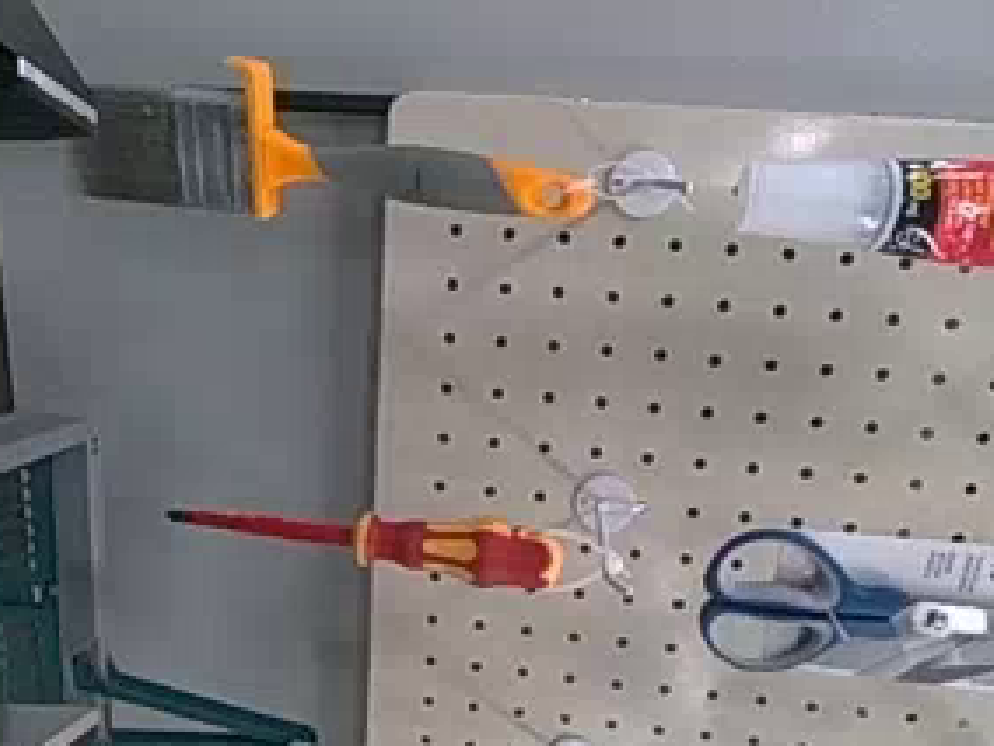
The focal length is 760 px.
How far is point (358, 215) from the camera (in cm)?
43.5
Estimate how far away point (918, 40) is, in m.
0.395
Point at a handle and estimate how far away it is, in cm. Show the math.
Pixel: (432, 176)
Opposite edges: (315, 159), (592, 199)
Apparent size = √((592 − 315)² + (199 − 159)²) = 280 px
Actual size ≈ 12.8 cm
Depth = focal length × actual size / apparent size = 760 × 12.8 / 280 = 34.7 cm
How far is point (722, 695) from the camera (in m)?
0.454
